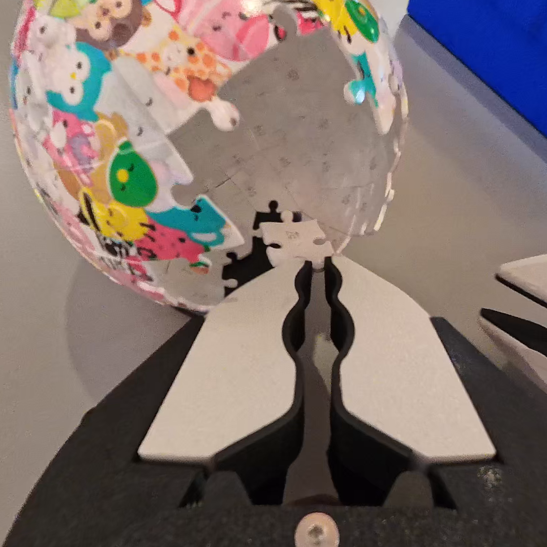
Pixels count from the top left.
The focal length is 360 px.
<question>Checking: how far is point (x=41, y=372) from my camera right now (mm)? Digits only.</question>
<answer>161</answer>
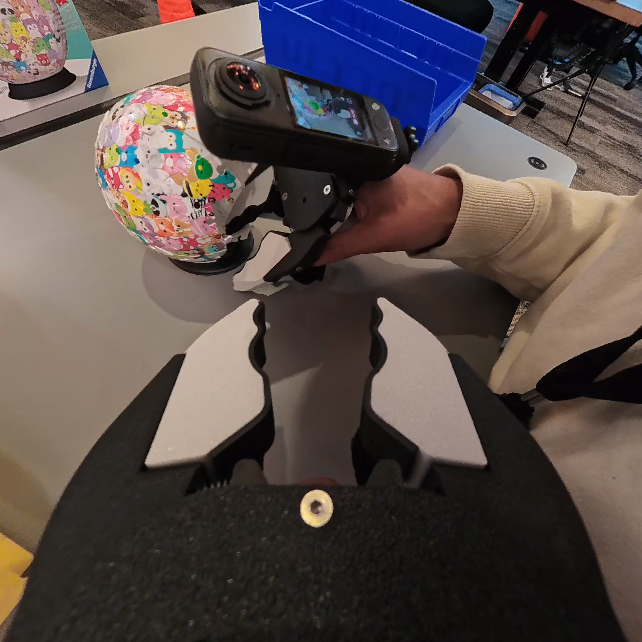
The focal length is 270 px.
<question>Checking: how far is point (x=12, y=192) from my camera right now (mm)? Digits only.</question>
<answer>286</answer>
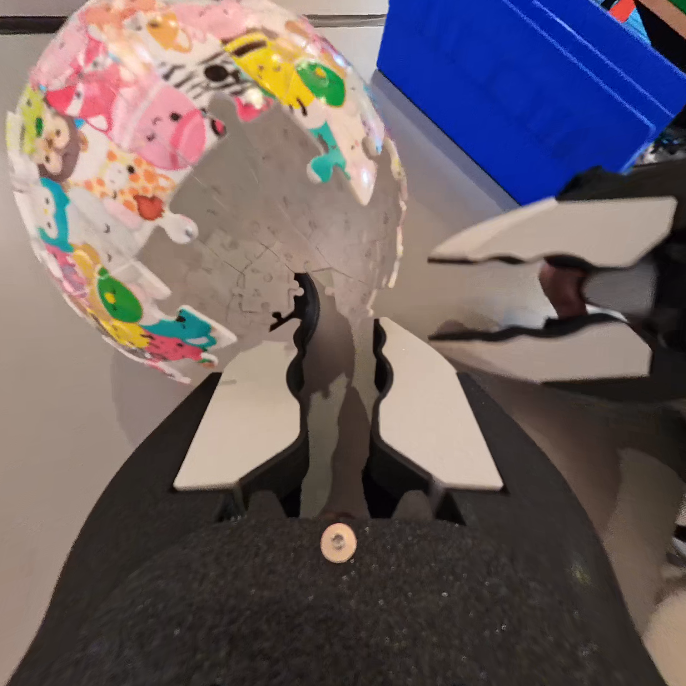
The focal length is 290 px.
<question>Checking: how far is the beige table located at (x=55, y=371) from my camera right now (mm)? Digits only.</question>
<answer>141</answer>
